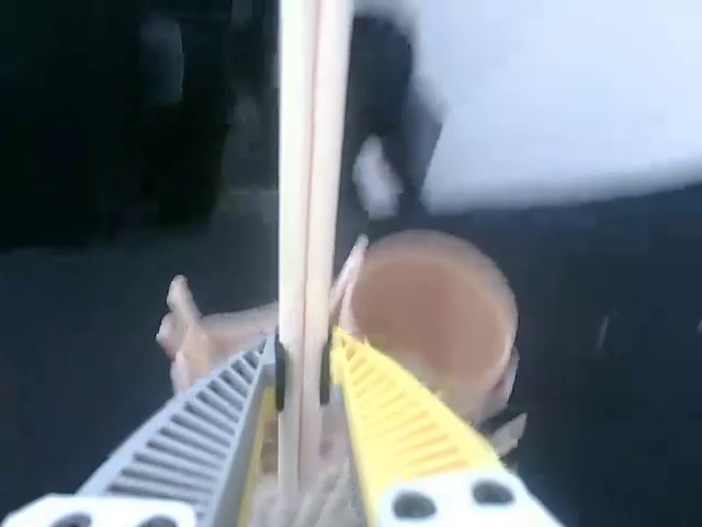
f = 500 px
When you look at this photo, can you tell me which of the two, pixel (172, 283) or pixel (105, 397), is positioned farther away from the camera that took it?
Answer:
pixel (172, 283)
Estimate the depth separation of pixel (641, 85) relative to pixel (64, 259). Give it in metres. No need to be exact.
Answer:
0.07
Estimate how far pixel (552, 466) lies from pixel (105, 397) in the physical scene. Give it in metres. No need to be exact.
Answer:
0.34
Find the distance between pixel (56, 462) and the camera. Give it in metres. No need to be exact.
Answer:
0.33
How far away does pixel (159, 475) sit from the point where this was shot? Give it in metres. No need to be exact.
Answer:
0.08
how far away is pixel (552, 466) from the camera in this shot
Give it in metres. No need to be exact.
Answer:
0.38
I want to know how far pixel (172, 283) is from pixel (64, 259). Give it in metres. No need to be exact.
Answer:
0.10
